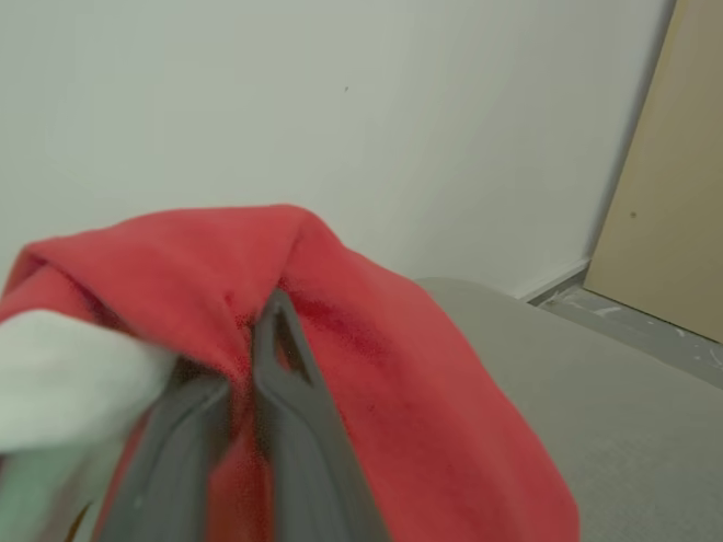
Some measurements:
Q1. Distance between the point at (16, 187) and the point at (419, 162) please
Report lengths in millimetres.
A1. 587 mm

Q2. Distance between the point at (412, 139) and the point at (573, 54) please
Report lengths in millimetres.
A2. 470 mm

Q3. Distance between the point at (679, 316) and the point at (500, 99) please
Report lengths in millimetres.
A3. 814 mm

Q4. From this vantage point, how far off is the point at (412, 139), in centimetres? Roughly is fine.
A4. 82 cm

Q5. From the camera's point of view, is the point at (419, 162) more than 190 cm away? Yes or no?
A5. No

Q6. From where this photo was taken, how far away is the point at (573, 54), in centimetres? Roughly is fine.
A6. 110 cm

